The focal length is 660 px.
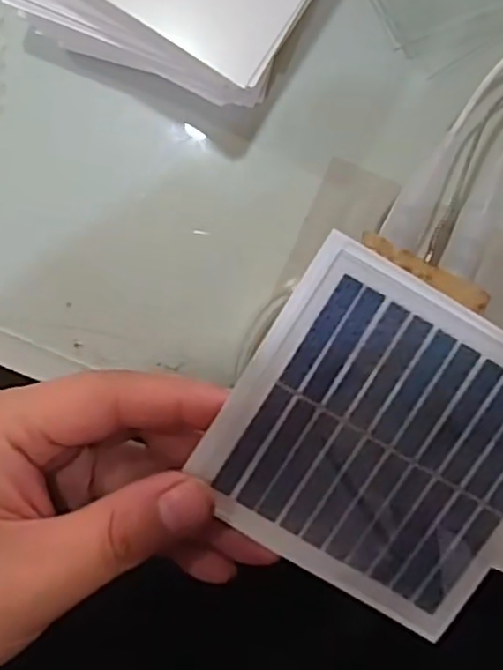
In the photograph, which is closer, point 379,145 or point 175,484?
point 175,484

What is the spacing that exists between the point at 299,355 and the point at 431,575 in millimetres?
81

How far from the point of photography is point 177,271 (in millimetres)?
296

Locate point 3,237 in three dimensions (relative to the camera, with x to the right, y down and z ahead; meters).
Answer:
(-0.112, -0.044, 0.288)

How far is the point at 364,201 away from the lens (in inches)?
11.64

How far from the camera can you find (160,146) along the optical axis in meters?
0.286

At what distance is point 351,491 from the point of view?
22.1cm

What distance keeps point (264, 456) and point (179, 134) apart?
148mm

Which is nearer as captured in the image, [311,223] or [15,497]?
[15,497]

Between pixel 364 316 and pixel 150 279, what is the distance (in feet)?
0.405

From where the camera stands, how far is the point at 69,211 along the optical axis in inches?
11.36

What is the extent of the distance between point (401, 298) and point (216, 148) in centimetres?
12.9

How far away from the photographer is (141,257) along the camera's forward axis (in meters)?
0.294

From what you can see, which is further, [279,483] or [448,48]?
[448,48]

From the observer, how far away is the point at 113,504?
0.209 metres

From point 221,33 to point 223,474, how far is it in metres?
0.148

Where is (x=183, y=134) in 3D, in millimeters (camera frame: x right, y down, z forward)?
(-31, -91, 286)

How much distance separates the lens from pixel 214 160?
0.289 m

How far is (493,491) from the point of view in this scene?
0.220 metres

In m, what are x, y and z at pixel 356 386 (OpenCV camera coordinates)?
(0.031, 0.013, 0.210)

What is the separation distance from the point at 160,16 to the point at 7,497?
16.5 cm
